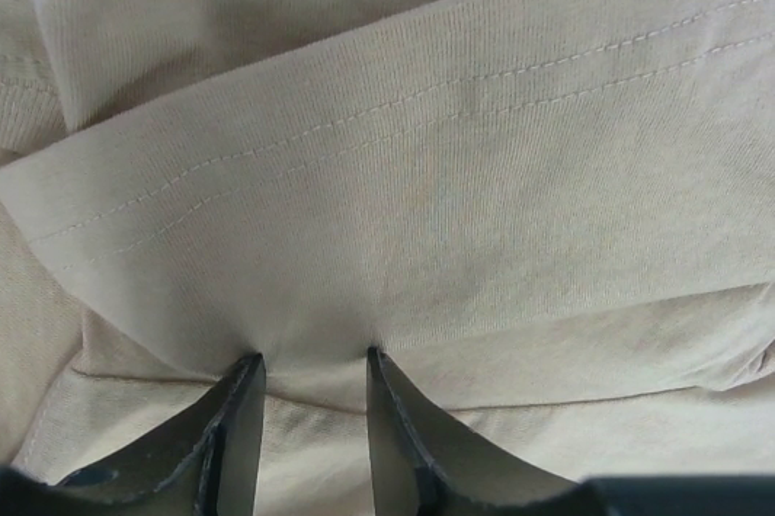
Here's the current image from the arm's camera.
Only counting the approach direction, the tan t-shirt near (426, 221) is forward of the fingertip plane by 0.018m.
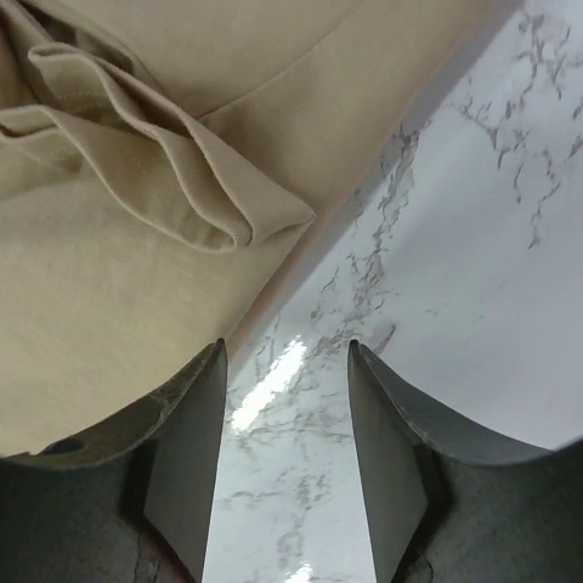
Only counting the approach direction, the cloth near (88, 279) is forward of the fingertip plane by 0.020m.
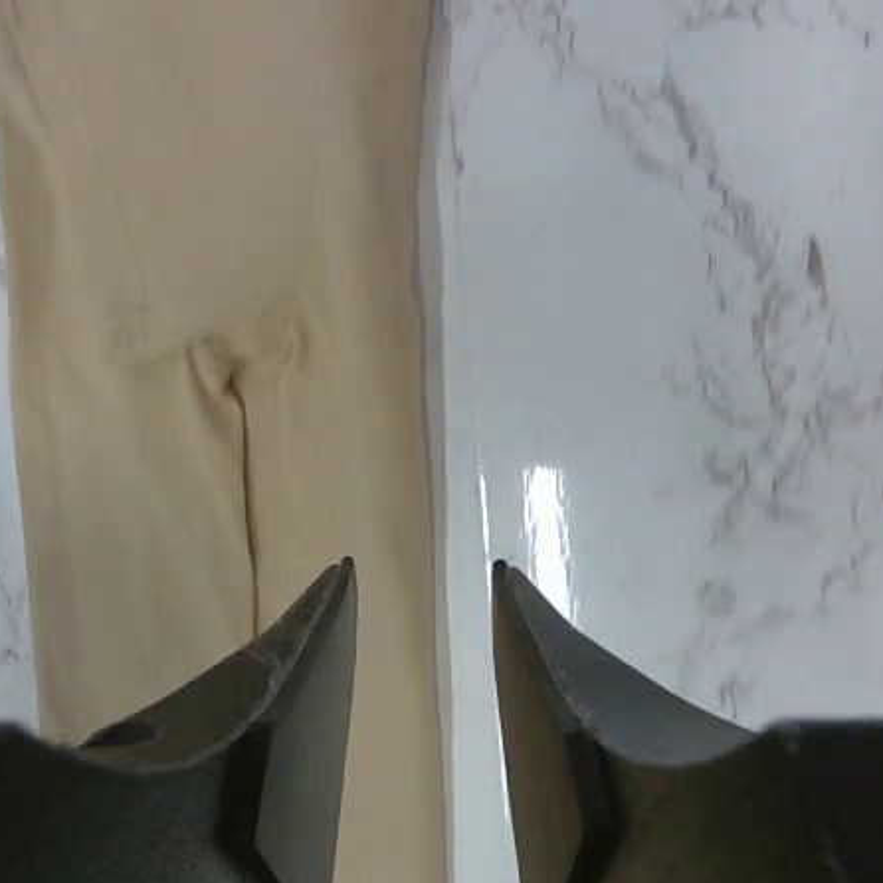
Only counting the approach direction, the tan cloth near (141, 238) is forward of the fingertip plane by 0.218m.
